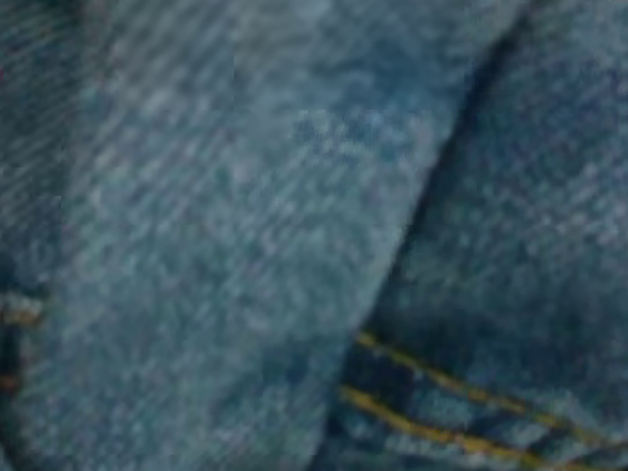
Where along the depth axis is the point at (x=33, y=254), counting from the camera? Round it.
4 inches
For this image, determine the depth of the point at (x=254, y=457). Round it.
4 inches
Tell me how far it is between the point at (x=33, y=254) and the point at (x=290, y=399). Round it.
1 inch
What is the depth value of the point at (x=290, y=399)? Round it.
4 inches
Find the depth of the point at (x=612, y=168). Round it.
4 inches
